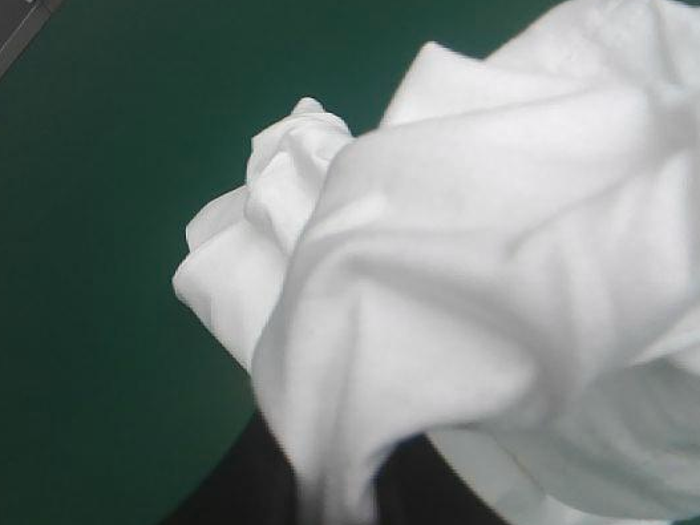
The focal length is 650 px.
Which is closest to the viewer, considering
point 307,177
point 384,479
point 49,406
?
point 384,479

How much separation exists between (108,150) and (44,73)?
13.9cm

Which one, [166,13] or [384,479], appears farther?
[166,13]

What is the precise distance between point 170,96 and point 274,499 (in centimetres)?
44.6

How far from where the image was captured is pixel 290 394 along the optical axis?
0.335ft

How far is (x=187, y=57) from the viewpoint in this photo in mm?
487

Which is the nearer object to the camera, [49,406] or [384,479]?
[384,479]

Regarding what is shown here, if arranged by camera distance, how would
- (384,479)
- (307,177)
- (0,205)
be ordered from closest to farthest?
(384,479), (307,177), (0,205)

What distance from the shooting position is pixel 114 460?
15.16 inches

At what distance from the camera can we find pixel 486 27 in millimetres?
377

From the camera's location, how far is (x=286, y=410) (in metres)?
0.102

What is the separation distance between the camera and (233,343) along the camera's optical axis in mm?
346

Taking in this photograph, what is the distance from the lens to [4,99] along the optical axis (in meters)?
0.581

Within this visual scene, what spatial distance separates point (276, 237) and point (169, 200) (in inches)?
5.50

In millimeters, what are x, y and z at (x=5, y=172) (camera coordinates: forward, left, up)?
(539, 286, 75)

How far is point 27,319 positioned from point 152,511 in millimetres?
184

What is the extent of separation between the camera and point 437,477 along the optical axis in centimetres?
8.6

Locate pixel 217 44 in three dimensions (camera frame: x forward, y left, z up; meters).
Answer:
(0.478, 0.097, 0.160)

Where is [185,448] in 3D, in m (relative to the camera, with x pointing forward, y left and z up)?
(0.367, 0.092, -0.104)

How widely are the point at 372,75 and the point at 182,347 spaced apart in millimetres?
202

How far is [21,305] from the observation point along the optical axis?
472 mm

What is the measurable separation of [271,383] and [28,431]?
0.384m

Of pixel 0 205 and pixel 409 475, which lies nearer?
pixel 409 475
